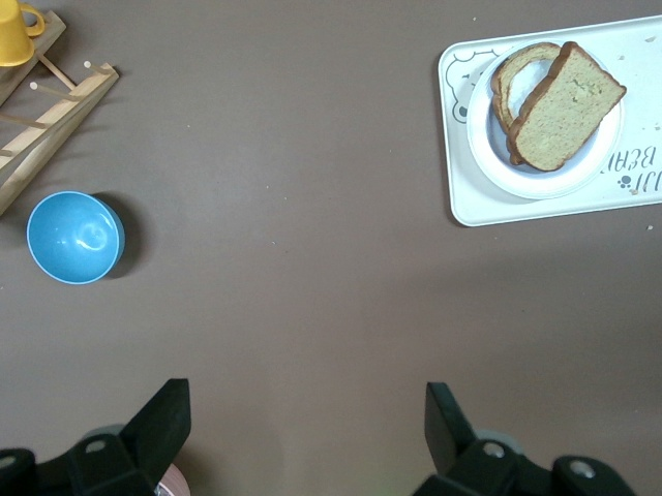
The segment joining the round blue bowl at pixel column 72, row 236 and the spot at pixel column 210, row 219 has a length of 21.4 centimetres.
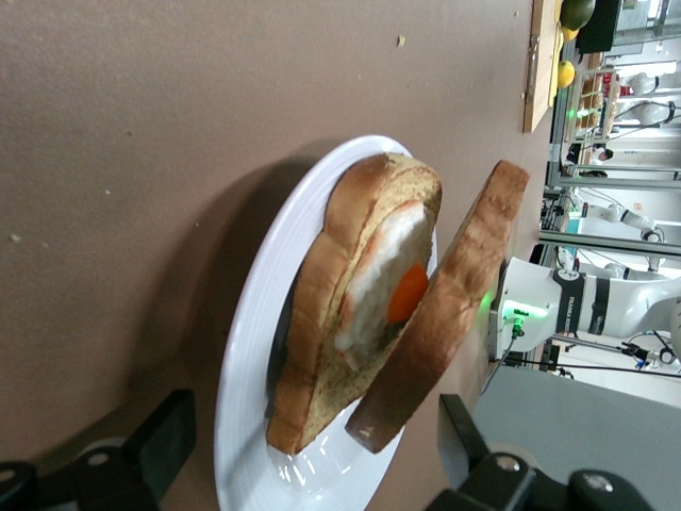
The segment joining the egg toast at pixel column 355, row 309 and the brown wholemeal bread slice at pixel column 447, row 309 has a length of 4.5 centimetres.
